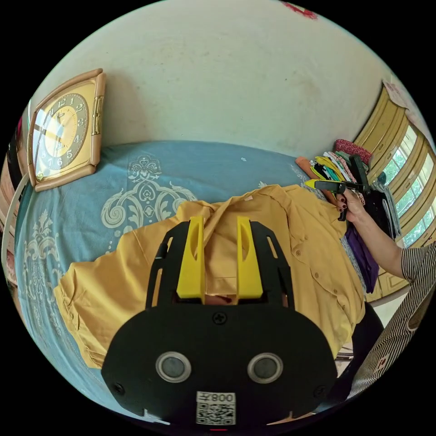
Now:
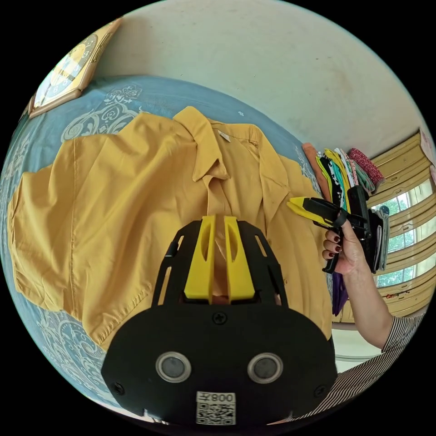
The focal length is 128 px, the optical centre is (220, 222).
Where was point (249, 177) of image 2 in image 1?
[273, 218]
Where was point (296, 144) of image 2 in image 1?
[290, 162]
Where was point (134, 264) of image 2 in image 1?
hidden
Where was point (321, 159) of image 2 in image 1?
[315, 167]
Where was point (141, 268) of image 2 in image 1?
hidden
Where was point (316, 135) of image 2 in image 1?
[303, 145]
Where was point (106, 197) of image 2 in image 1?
hidden
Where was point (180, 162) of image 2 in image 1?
[230, 228]
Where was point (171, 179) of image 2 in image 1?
[231, 243]
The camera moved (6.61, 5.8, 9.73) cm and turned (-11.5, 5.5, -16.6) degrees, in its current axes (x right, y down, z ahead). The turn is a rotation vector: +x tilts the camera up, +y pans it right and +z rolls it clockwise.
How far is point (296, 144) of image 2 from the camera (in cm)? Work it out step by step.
Same point in image 1: (290, 162)
Lens distortion: too large to triangulate
Depth: about 56.6 cm
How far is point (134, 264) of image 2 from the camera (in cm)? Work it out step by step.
Same point in image 1: hidden, so can't triangulate
Depth: about 13.6 cm
